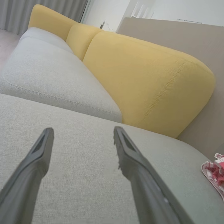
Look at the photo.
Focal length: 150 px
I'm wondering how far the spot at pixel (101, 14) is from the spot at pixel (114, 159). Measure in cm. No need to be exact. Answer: 248 cm.
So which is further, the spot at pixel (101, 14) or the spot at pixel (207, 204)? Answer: The spot at pixel (101, 14).
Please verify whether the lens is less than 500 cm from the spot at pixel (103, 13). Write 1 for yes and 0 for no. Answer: 1
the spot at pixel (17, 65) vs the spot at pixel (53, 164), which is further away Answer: The spot at pixel (17, 65).
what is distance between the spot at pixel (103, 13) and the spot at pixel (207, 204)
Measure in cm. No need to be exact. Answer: 247 cm.
